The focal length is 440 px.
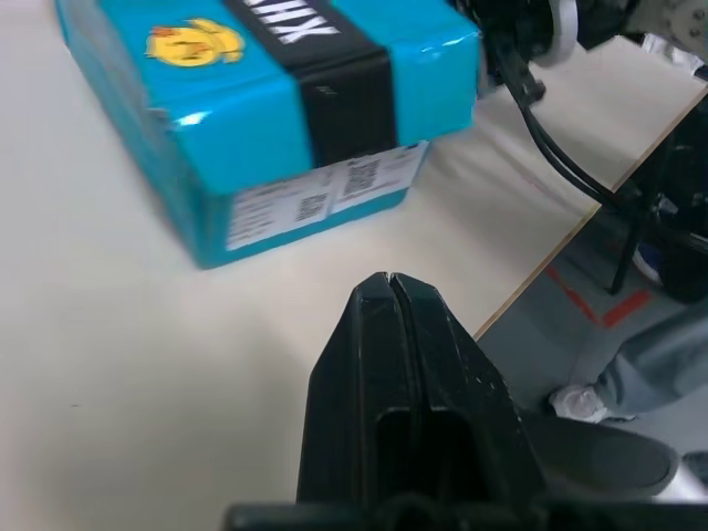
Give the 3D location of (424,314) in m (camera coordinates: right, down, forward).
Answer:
(0.012, 0.008, 0.074)

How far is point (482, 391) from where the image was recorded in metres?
0.06

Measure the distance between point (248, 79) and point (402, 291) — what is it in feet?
0.35

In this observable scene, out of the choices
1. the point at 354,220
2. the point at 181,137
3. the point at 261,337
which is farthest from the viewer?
the point at 354,220

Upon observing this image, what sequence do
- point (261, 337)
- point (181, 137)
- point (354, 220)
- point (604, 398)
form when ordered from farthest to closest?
point (604, 398) > point (354, 220) > point (261, 337) > point (181, 137)

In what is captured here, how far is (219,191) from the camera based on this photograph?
0.523 feet

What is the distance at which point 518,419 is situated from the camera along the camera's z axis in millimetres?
60

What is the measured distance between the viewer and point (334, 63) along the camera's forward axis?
0.16 metres

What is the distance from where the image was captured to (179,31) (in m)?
0.16

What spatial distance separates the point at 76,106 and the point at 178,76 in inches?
5.54

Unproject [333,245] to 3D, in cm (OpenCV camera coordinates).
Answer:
(-1.0, -1.3, 23.3)

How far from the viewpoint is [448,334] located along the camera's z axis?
0.233 ft

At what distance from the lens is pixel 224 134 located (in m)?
0.15

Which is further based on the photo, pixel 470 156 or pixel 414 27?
pixel 470 156

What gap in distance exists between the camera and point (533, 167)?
0.32 metres

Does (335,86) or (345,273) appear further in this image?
(345,273)

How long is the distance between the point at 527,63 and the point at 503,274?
130mm

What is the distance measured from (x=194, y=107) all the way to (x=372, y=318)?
0.11 metres

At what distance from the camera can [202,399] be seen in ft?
0.56

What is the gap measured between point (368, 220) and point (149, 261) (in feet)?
0.38

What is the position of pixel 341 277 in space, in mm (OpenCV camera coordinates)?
(-6, 4, 221)

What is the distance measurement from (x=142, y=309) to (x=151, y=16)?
11.8cm
